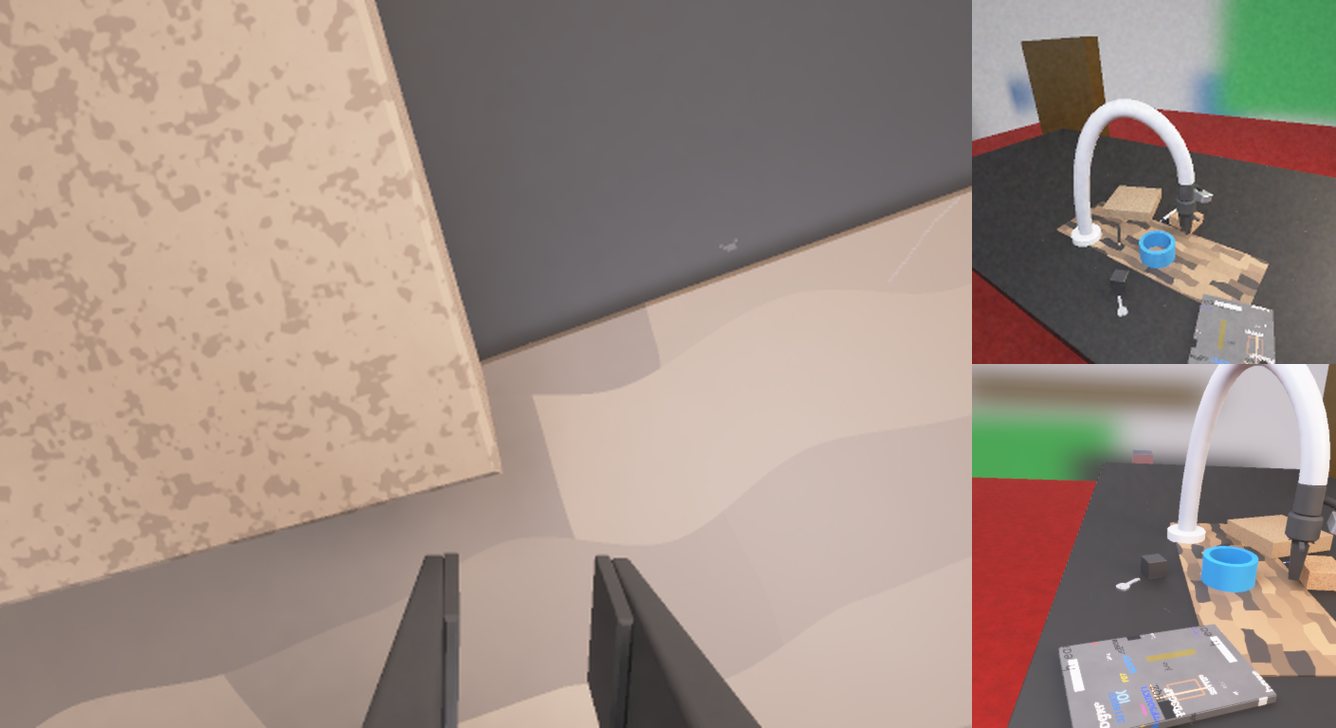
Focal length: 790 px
**Need depth of the box at [97, 229] from the camera. Use mm. Return JSON.**
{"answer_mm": 71}

**Less than 70 mm from the camera: is that where the spot at pixel [460, 280] is? Return JSON.**
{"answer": false}

**camera to the spot at pixel [253, 632] distance pls
Use mm. Return JSON.**
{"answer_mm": 123}

**Please compute the straight-line distance between the box at [97, 229] and the spot at pixel [359, 646]. Use mm. Return JSON.**
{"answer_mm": 80}

**Report the point-to-point distance between the spot at pixel [460, 280] and the spot at pixel [403, 518]. Use mm. Return JSON.**
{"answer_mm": 37}

**Taking 80 mm as the threshold, is the spot at pixel [879, 245] beyond it from the camera? Return JSON.**
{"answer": true}

